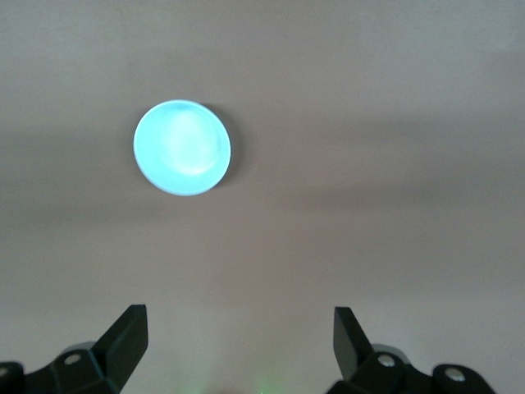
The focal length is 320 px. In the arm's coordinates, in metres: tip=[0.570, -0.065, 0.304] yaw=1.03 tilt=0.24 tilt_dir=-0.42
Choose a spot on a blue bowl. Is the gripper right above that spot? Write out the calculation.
Blue bowl: at (182, 148)
Where the gripper would land: (248, 164)
Error right in the picture ≈ -0.089 m
Error up in the picture ≈ 0.026 m
Picture right, in the arm's axes = (cos(yaw), sin(yaw)) = (cos(1.03), sin(1.03)) = (0.515, 0.857)
Picture up, in the arm's axes = (-sin(yaw), cos(yaw)) = (-0.857, 0.515)
Move = error right * picture right + error up * picture up = -0.089 * (0.515, 0.857) + 0.026 * (-0.857, 0.515) = (-0.068, -0.063) m
Goal = tip + move = (0.570, -0.065) + (-0.068, -0.063) = (0.502, -0.128) m
Length of the move = sqrt((-0.068)^2 + (-0.063)^2) = 0.093 m
Lined up (within 0.02 m)? 0.093 >= 0.02, so no
